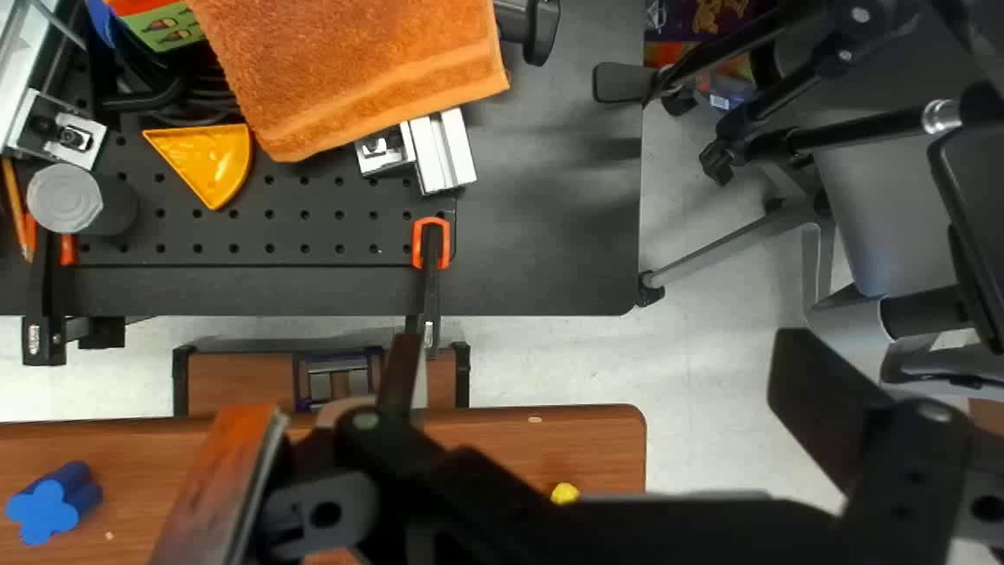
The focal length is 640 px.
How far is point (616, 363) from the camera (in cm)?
127.9
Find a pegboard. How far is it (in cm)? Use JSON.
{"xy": [309, 214], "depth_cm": 47.5}
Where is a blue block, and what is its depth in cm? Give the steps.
Pixel: (46, 508)
Edges: (41, 478), (68, 529)
Span in the image = √((68 - 41)² + (529 - 478)²) = 58 px
Physical span ≈ 3.7 cm
Depth = focal length × physical span / span in the image = 640 × 3.7 / 58 = 40.8 cm
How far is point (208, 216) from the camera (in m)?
0.463
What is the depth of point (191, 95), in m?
0.451
